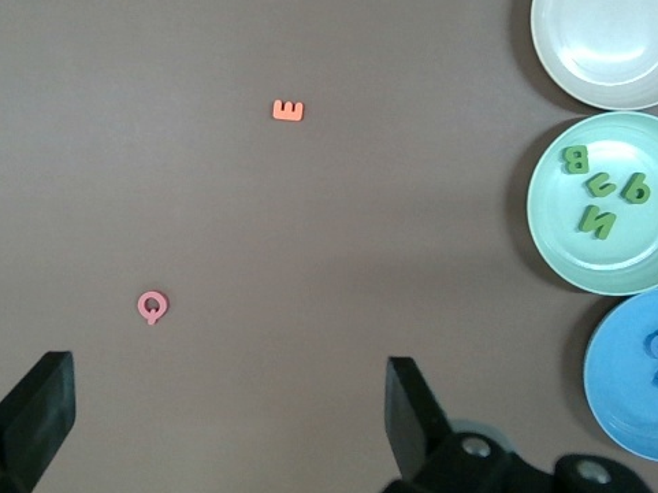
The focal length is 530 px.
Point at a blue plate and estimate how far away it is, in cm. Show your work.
Pixel: (629, 395)
Opposite edges: (640, 293), (640, 456)
Apparent size = 456 - 293 = 163 px
Real size ~ 17.8 cm
Depth = focal length * real size / apparent size = 530 * 17.8 / 163 = 57.9 cm
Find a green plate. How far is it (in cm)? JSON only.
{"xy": [643, 251], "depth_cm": 58.3}
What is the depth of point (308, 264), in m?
0.603
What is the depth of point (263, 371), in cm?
61.1
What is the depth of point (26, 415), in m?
0.121
